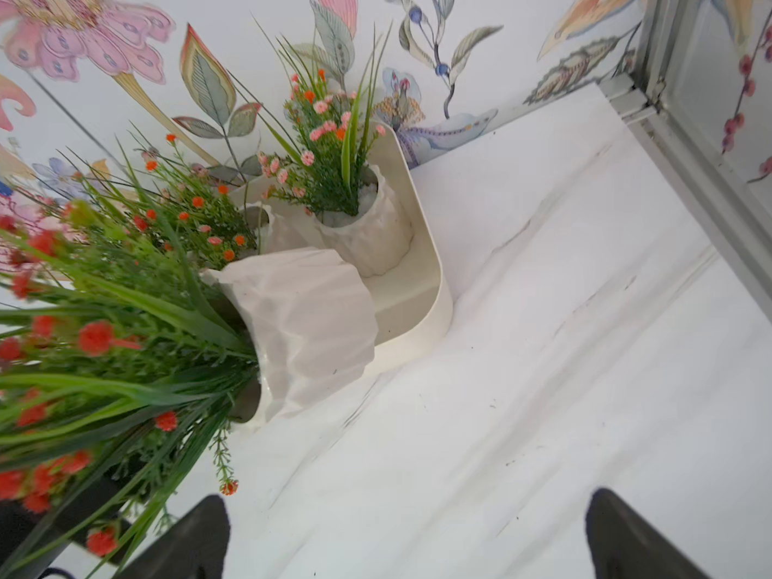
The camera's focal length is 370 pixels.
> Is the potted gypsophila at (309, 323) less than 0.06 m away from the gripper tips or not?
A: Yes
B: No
B
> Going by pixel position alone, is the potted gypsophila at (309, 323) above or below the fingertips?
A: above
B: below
A
